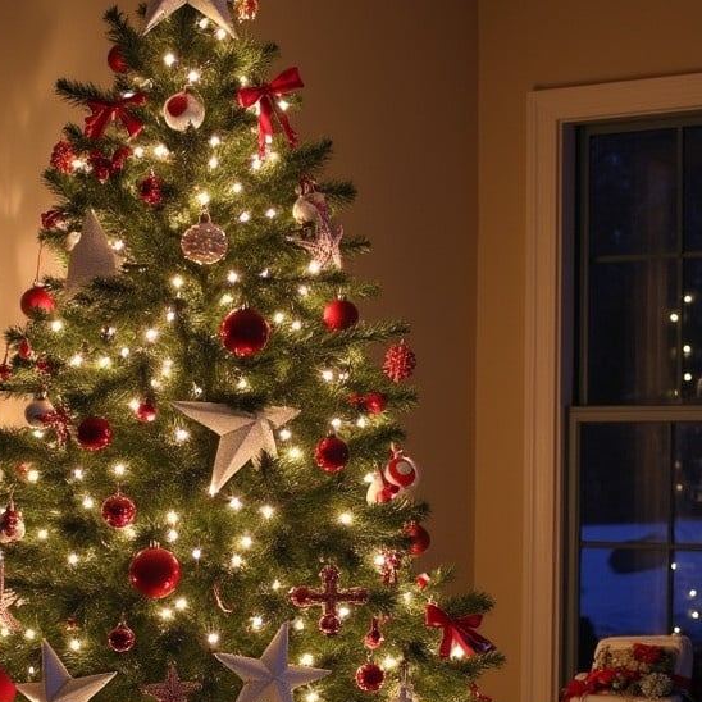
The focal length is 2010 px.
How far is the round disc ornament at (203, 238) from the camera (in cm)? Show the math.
Edge pixels: (187, 228), (220, 261)
True size: about 8.4 cm
Size in pixels = sqrt((220 - 187)^2 + (261 - 228)^2) = 47 px
Depth = focal length * true size / size in pixels = 2010 * 8.4 / 47 = 359.2 cm
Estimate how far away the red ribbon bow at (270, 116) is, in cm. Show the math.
Edge pixels: (266, 81), (292, 145)
True size: about 12.9 cm
Size in pixels = sqrt((292 - 266)^2 + (145 - 81)^2) = 69 px
Depth = focal length * true size / size in pixels = 2010 * 12.9 / 69 = 375.8 cm
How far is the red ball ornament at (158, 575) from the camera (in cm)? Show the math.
Edge pixels: (154, 545), (154, 600)
True size: about 9.5 cm
Size in pixels = 600 - 545 = 55 px
Depth = focal length * true size / size in pixels = 2010 * 9.5 / 55 = 347.2 cm
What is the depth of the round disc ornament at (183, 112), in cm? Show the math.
Edge pixels: (162, 112), (205, 112)
True size: about 7.7 cm
Size in pixels = 205 - 162 = 43 px
Depth = focal length * true size / size in pixels = 2010 * 7.7 / 43 = 359.9 cm
